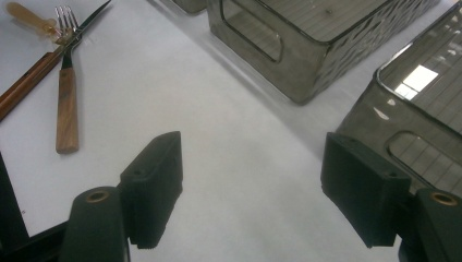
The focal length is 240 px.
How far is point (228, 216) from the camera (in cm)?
18.3
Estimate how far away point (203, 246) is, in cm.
17.4
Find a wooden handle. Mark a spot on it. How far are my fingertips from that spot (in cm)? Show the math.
Where the fingertips would meet: pixel (249, 144), depth: about 11.2 cm
Wooden handle: pixel (68, 124), depth: about 21.6 cm
Forward = object depth - fingertip depth = 21.6 - 11.2 = 10.4 cm
Right of the fingertips: about -15.8 cm
Down from the fingertips: about -1.2 cm
Straight-line distance = sqrt(forward^2 + right^2 + down^2) = sqrt(10.4^2 + (-15.8)^2 + (-1.2)^2) = 19.0 cm
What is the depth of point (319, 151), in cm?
20.5
